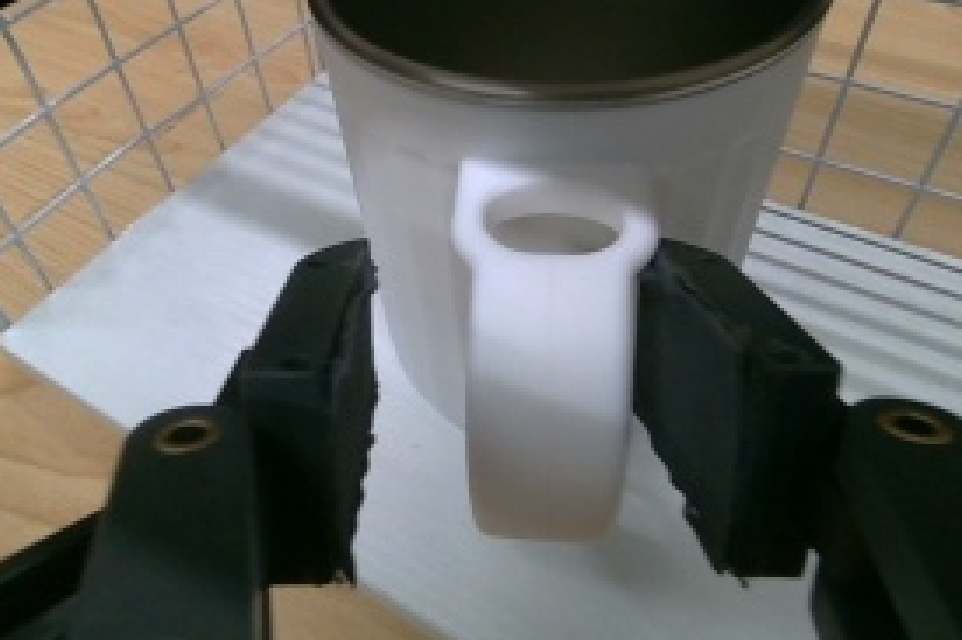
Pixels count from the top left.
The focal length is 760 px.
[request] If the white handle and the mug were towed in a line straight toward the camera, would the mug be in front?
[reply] no
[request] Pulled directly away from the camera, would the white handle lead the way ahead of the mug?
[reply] no
